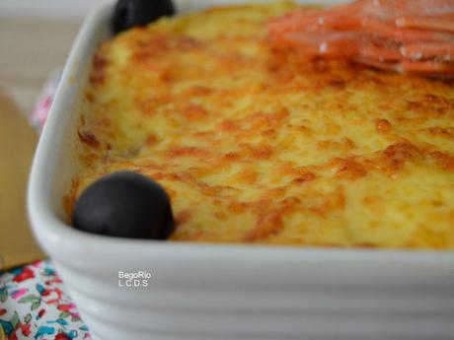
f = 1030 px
the surface at (x=234, y=218) distance to camera (centimetres)	24
deeper of the surface at (x=350, y=273) and the surface at (x=358, y=133)	surface at (x=358, y=133)
the black olive at (x=124, y=208) observed depth (centimetres)	22
